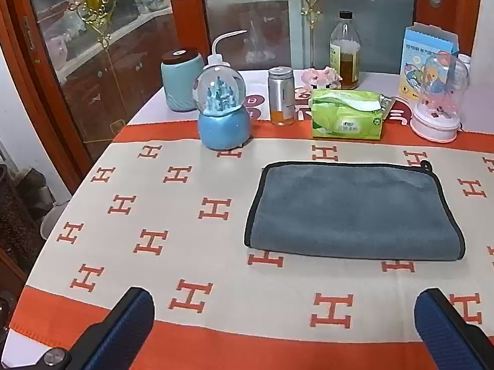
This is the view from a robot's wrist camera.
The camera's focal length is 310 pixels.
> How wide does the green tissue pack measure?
13.7 cm
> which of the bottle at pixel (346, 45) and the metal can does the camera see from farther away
The bottle
